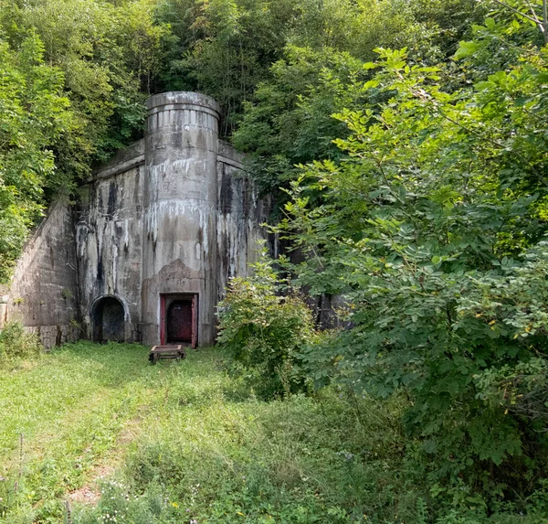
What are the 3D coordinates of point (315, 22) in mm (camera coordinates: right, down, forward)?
(1432, -8246, 14984)

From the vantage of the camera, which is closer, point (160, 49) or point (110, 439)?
point (110, 439)

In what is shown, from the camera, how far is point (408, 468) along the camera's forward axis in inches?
170

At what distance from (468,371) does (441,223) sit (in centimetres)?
112

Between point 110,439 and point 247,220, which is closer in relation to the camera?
point 110,439

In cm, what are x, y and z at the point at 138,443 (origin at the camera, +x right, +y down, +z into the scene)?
(-161, 214, 516)

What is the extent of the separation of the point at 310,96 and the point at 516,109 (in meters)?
11.4

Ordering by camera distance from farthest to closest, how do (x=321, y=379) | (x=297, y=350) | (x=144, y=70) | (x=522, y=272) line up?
(x=144, y=70)
(x=297, y=350)
(x=321, y=379)
(x=522, y=272)

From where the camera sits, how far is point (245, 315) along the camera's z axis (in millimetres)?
7406

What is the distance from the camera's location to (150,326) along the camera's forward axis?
1447cm

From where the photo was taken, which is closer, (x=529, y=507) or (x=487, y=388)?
(x=487, y=388)

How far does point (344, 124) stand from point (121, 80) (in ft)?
30.5

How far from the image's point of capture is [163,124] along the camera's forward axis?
15.0 metres

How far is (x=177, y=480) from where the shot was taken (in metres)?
4.41

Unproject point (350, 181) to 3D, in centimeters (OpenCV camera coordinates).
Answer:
(74, -78, 421)

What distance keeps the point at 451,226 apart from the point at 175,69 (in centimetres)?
1825

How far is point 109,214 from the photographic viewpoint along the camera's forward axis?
15.8 meters

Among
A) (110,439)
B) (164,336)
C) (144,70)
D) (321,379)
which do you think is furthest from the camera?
(144,70)

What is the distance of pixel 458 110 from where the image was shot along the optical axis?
3492mm

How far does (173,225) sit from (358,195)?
11.1 meters

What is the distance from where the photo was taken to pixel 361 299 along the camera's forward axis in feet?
12.1

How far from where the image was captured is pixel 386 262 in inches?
119

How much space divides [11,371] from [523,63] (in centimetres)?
1072
